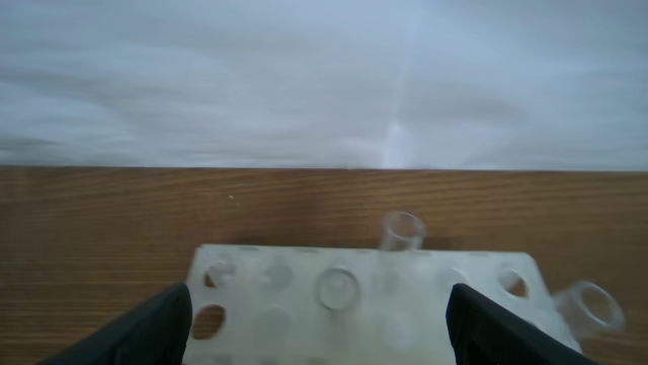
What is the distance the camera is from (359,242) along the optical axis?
284 mm

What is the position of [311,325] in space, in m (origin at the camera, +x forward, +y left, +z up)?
(0.158, 0.003, -0.069)

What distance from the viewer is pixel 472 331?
0.263 feet

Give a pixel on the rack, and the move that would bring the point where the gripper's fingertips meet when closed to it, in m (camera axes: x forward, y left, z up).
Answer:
[365,309], offset (0.064, -0.023, -0.026)

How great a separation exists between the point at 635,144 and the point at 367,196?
10.25 inches

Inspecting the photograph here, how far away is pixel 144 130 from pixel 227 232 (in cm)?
12.9

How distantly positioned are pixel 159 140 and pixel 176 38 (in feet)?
0.373

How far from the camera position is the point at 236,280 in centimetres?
17.0

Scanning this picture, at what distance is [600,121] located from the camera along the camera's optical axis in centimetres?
29.1

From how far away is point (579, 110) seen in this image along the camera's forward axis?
0.282 meters

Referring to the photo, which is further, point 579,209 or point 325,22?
point 579,209

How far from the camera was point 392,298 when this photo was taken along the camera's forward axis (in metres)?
0.163

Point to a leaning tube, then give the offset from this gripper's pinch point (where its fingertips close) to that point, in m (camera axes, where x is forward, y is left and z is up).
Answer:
[587,304], offset (0.153, -0.207, -0.058)

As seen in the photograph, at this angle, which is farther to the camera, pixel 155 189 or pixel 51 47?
pixel 155 189

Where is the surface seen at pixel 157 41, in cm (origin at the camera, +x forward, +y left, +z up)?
(24.6, 12.2, 10.7)

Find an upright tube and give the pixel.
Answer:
(403, 231)

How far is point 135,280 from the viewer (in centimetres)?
26.6

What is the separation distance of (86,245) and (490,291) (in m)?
0.316

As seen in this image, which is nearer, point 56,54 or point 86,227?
point 56,54

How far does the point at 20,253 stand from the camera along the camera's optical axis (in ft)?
0.927
